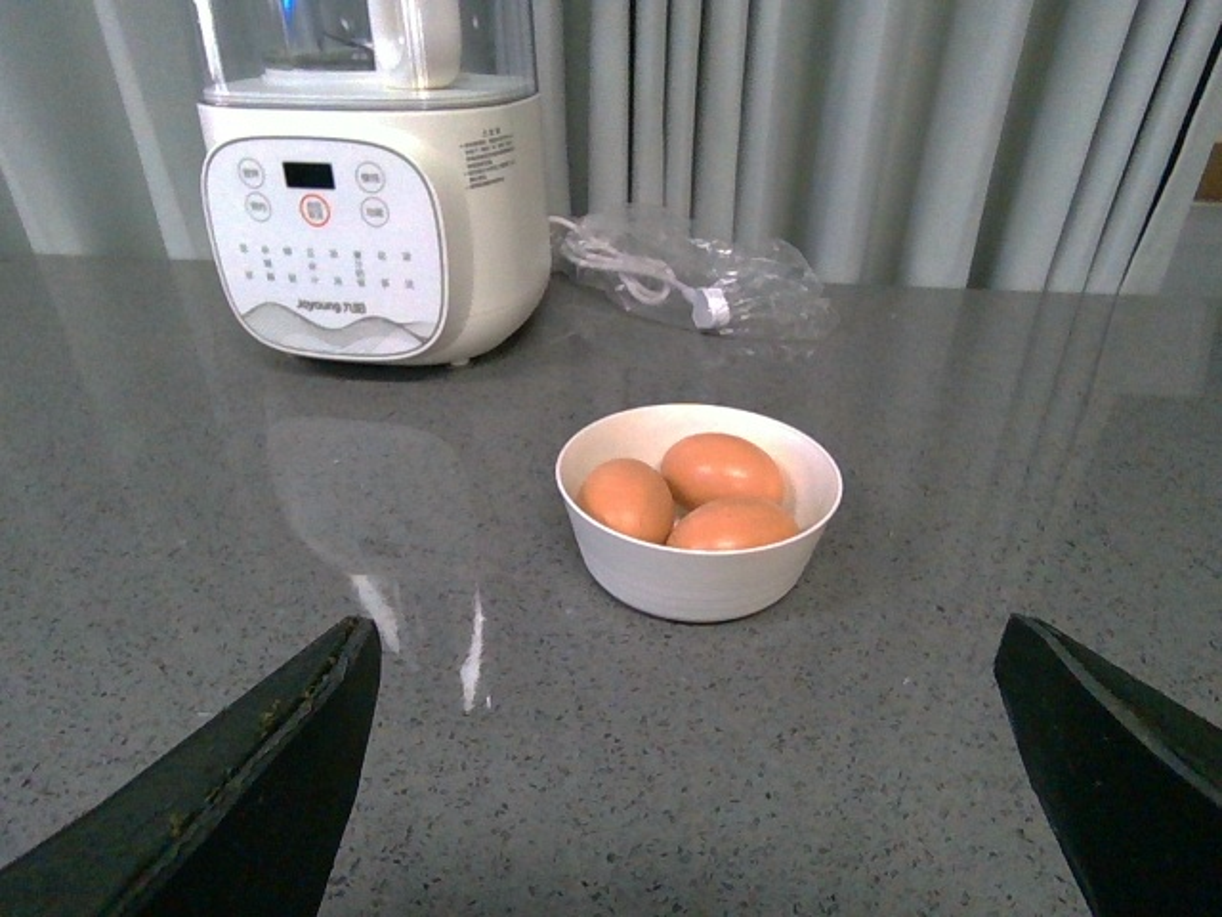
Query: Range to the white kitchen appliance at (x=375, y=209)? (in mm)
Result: Roughly 432 mm
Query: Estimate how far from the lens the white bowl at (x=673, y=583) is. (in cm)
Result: Roughly 28.5 cm
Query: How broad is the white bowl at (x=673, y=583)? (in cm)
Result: Roughly 10.6 cm
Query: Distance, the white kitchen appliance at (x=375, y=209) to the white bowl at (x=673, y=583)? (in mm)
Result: Roughly 288 mm
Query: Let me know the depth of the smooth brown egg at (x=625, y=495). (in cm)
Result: Roughly 31.2 cm
